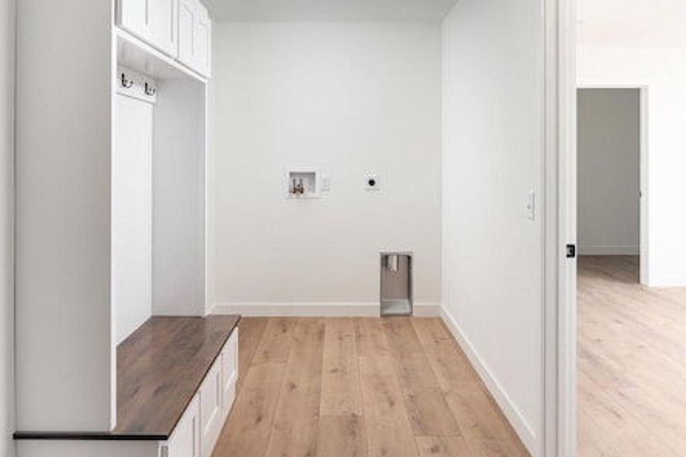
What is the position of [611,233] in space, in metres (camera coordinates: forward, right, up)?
(8.22, 4.17, -0.08)

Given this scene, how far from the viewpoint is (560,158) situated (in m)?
2.27

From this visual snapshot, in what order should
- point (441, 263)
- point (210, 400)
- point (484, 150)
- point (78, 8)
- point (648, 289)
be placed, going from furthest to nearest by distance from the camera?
1. point (648, 289)
2. point (441, 263)
3. point (484, 150)
4. point (210, 400)
5. point (78, 8)

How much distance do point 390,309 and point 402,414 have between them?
1.96m

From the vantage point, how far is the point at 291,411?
9.75 feet

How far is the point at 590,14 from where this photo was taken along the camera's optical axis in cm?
446

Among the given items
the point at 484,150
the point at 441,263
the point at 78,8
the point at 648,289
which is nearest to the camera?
the point at 78,8

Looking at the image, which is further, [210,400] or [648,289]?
[648,289]

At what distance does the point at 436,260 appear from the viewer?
4.76m

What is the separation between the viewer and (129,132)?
275 cm

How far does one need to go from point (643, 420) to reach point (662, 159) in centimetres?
395

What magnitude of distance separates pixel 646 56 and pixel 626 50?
24 cm

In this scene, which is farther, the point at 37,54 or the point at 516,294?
the point at 516,294

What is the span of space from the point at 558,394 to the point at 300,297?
2.79 meters

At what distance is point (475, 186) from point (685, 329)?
7.65ft

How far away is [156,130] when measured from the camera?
3035mm

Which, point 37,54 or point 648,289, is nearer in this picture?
point 37,54

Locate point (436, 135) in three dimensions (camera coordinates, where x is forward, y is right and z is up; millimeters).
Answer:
(4669, 828, 828)

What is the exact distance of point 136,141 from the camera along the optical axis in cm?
285

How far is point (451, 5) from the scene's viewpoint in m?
4.02

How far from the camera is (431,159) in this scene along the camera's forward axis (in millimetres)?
4694

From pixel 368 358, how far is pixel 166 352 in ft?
5.20

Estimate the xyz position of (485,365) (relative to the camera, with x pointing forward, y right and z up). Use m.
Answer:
(3.31, 0.88, -0.83)
